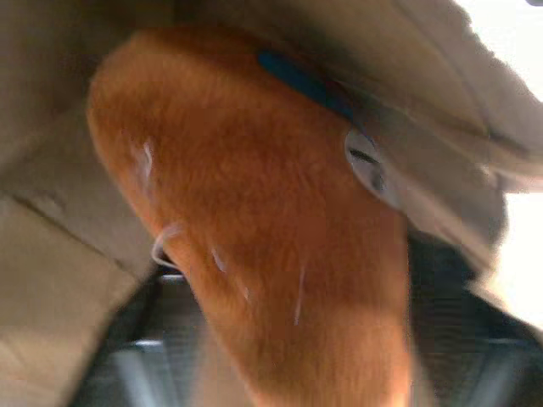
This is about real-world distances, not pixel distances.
Straight-line distance, the point at (361,318) to the point at (256,356)? A rough figure will do. Tell me briefly.
Looks like 2 centimetres.
Straight-line distance, the point at (349,186) to the point at (225,121)? A rough figure will do. Tell me briefly.
Looks like 3 centimetres.
Straight-line distance, the point at (314,386) to the point at (329,228)? A rough figure will do. Tell me briefly.
Looks like 3 centimetres.
Quick one: depth of the point at (329,228)? A rough figure will do. Tell me briefly.
7 centimetres, roughly.
Is the gap between the camera and the point at (256,356) smaller than 4 centimetres? (Y/N)
N
In this picture, how far from the camera is the point at (329,342)? A rough figure will do. Tell me briefly.
6 centimetres, roughly.
How far off is the point at (349,186) from whoever took this picture? A rough figure will do. Tell me briefly.
It's about 7 centimetres away.
